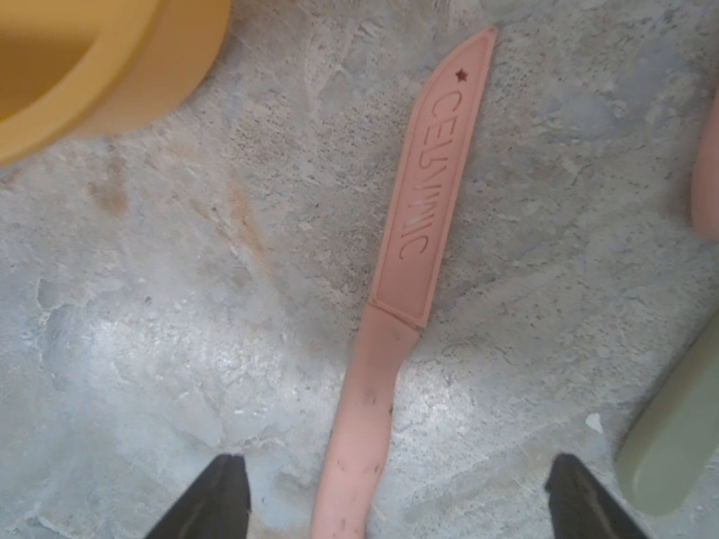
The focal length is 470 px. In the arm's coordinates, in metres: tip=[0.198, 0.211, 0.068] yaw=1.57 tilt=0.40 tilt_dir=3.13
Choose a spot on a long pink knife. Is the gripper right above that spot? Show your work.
Long pink knife: pixel (400, 271)
Going straight down, the gripper lands at: (398, 360)
Error right in the image ≈ 0.001 m
Error up in the image ≈ 0.027 m
Image right, in the arm's axes = (cos(yaw), sin(yaw)) = (cos(1.57), sin(1.57)) = (0.001, 1.000)
Image up, in the arm's axes = (-sin(yaw), cos(yaw)) = (-1.000, 0.001)
Move = error right * image right + error up * image up = 0.001 * (0.001, 1.000) + 0.027 * (-1.000, 0.001) = (-0.027, 0.001) m
Target = tip + move = (0.198, 0.211) + (-0.027, 0.001) = (0.171, 0.212) m
Distance to move = sqrt((-0.027)^2 + 0.001^2) = 0.027 m
Lined up (within 0.02 m)? 0.027 >= 0.02, so no
